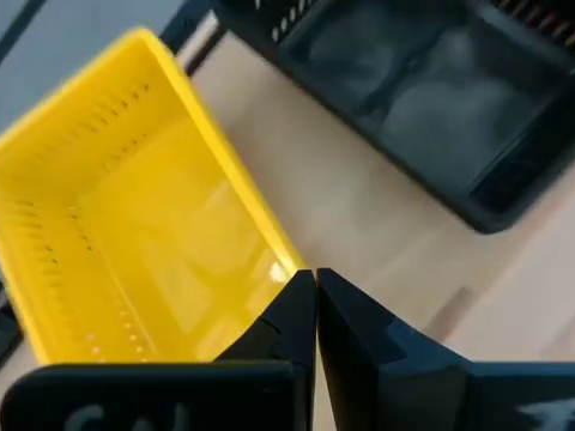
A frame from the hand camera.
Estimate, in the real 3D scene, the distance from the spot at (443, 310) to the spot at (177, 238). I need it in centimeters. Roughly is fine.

18 centimeters

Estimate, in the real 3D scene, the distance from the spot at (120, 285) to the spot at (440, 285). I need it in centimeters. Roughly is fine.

22 centimeters

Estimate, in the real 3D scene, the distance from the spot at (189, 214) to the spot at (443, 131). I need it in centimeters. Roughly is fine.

18 centimeters

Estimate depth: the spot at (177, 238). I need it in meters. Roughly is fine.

0.27 meters

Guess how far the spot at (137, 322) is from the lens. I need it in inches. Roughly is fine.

10 inches

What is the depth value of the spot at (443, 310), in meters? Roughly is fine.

0.24 meters

